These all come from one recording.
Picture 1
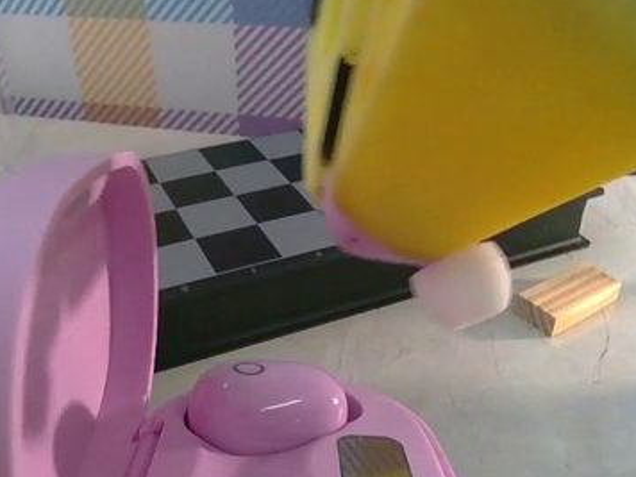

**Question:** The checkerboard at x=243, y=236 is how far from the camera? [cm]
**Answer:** 41.6cm.

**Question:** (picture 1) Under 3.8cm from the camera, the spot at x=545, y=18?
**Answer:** No.

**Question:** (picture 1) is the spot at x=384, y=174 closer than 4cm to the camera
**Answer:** No.

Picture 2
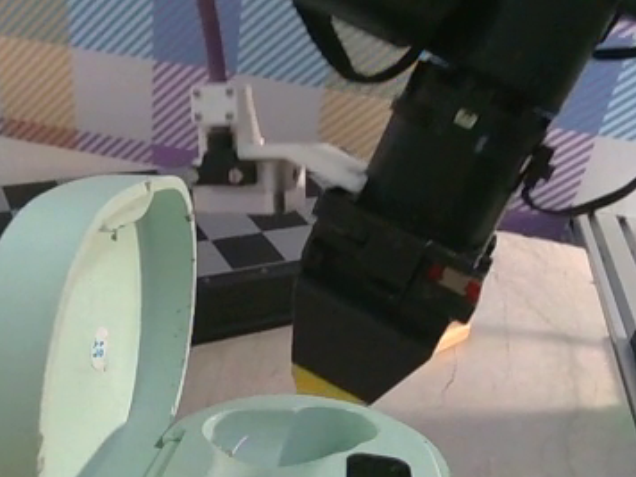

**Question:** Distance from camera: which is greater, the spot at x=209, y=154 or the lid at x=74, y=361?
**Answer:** The spot at x=209, y=154.

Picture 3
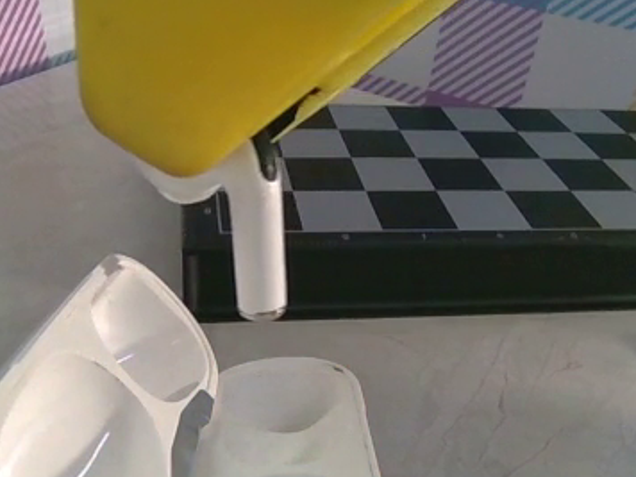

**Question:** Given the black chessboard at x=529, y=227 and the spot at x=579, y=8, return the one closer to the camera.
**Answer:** The black chessboard at x=529, y=227.

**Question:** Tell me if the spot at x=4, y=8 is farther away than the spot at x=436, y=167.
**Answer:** Yes.

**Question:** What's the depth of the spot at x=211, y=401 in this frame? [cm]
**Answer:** 8.7cm.

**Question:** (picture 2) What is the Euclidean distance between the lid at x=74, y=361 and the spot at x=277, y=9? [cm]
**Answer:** 63.8cm.

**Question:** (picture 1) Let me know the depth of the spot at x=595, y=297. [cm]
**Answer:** 41.4cm.

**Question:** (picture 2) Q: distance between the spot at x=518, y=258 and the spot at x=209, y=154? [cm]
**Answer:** 39.2cm.

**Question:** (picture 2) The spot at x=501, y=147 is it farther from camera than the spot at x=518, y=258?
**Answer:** No.

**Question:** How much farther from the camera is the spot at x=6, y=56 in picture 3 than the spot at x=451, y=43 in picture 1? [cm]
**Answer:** 55.0cm.

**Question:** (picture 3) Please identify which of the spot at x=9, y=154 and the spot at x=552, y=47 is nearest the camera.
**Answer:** The spot at x=9, y=154.

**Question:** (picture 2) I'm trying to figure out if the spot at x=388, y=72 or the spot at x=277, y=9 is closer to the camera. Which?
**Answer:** The spot at x=388, y=72.

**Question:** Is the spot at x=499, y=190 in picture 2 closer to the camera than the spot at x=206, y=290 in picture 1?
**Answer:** Yes.

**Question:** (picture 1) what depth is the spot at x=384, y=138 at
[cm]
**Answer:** 7.4cm.

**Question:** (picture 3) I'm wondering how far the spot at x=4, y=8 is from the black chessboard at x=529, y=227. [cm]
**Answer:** 48.1cm.

